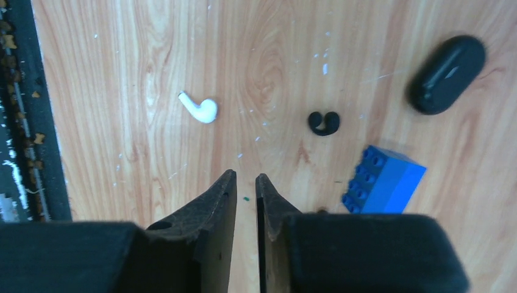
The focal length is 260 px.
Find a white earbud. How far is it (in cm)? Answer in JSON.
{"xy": [201, 108], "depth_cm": 21.0}
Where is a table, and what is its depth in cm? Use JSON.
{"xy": [122, 61], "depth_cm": 19.3}
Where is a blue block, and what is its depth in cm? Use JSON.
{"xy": [383, 180], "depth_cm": 21.6}
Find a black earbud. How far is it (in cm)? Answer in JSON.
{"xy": [323, 122], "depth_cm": 22.5}
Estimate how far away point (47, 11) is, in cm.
17.7
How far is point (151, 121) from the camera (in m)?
0.21
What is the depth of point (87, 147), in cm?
21.1
